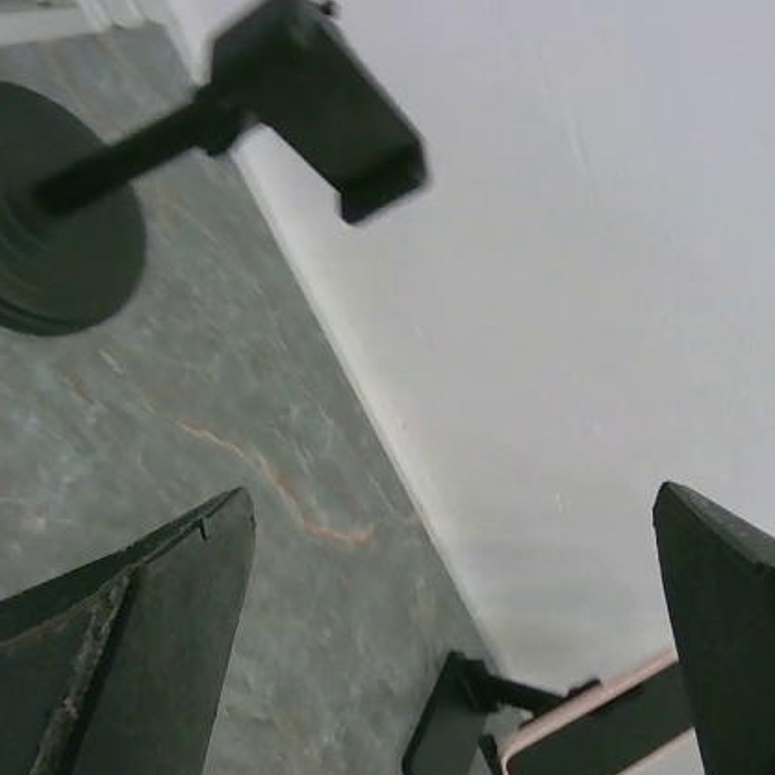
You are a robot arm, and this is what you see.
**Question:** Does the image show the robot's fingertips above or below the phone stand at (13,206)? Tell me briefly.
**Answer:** The robot's fingertips appear below the phone stand at (13,206) in the image.

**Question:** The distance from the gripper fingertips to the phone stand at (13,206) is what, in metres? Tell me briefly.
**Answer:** Close to 0.263 m.

